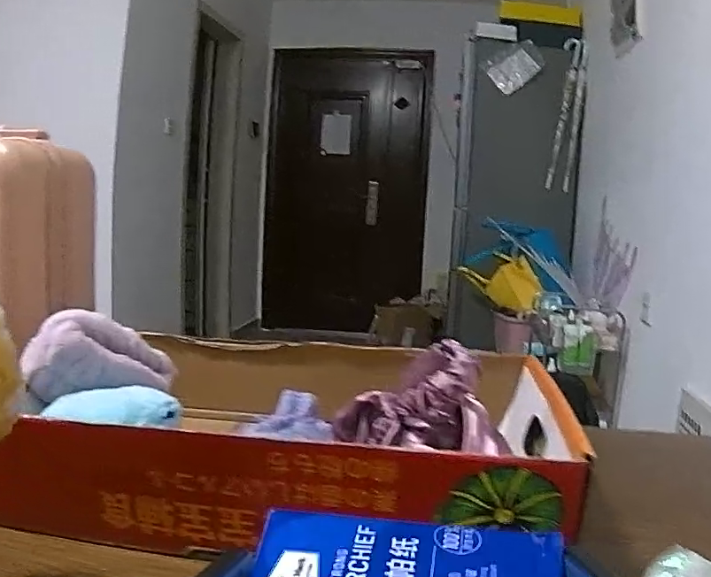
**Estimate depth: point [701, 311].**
132.8 cm.

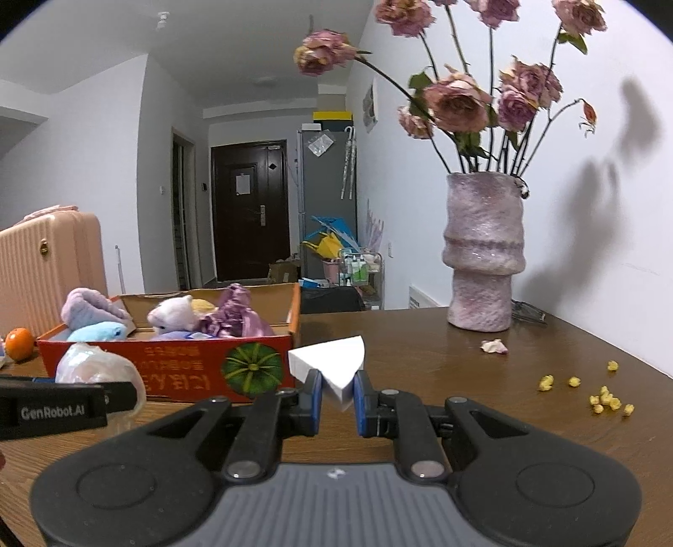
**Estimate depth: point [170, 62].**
213.6 cm.

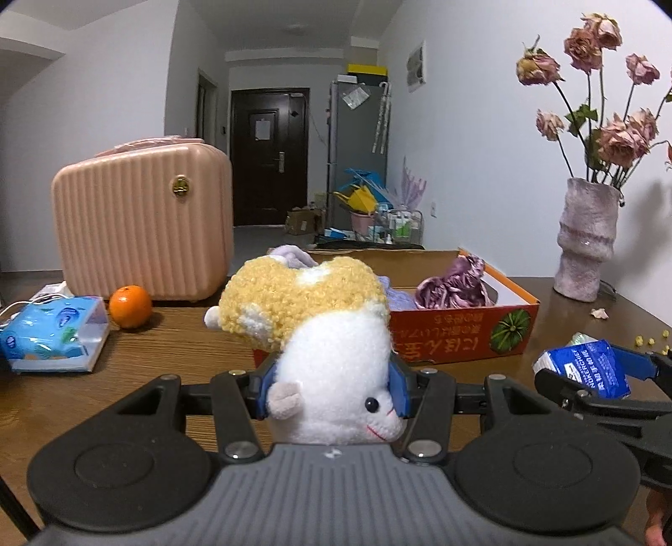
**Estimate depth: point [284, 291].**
15.8 cm.

